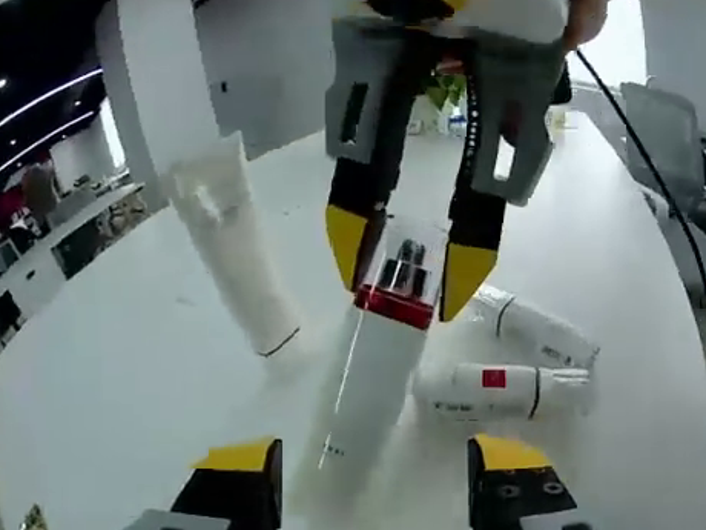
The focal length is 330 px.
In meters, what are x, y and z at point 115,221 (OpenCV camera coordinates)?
(-2.737, -0.555, 2.988)

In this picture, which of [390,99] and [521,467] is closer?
[521,467]

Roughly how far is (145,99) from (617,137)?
330.7 centimetres

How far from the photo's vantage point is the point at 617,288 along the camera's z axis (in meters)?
0.25

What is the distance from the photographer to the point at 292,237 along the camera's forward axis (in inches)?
18.44

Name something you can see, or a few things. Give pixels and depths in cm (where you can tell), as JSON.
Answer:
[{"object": "cable", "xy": [685, 228]}, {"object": "tall white tube", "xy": [234, 249], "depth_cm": 19.2}, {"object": "white table", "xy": [95, 410]}, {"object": "white bottle", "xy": [364, 387]}, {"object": "red label", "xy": [493, 378], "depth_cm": 17.9}]

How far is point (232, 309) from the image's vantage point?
0.21 metres

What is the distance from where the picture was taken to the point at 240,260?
19.6 cm

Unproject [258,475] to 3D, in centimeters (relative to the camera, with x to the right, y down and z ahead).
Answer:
(-2.7, 5.8, 7.4)

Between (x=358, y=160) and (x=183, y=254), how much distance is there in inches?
19.51

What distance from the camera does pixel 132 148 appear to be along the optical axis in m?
2.11

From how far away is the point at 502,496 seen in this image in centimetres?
6.0

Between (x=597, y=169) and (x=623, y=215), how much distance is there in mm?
239

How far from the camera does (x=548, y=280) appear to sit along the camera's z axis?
28.3 cm

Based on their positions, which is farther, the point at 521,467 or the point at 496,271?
the point at 496,271

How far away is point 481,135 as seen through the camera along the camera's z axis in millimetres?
106

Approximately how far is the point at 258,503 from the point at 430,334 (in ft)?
0.72

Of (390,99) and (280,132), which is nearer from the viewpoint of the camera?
(390,99)
